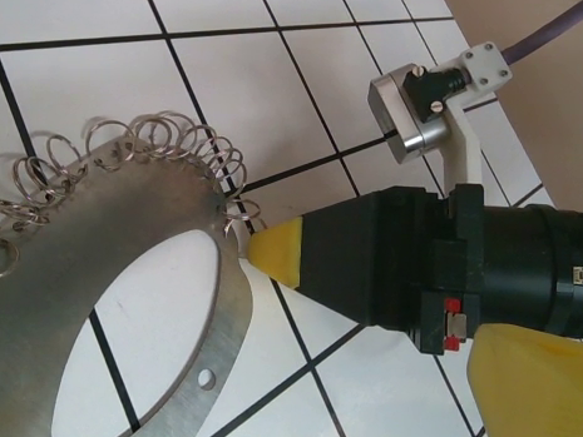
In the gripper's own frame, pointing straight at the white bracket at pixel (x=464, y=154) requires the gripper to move down.
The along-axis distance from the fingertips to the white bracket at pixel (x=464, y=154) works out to 13 cm.
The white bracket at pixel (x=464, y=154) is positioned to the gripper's right.
